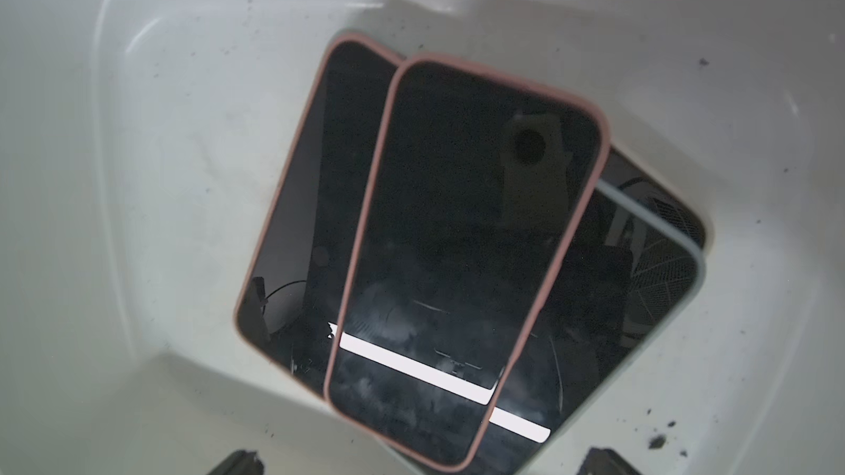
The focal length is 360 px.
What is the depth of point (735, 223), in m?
0.132
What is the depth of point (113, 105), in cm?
17.3
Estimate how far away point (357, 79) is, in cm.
13.2
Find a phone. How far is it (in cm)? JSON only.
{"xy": [490, 155], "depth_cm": 12.6}
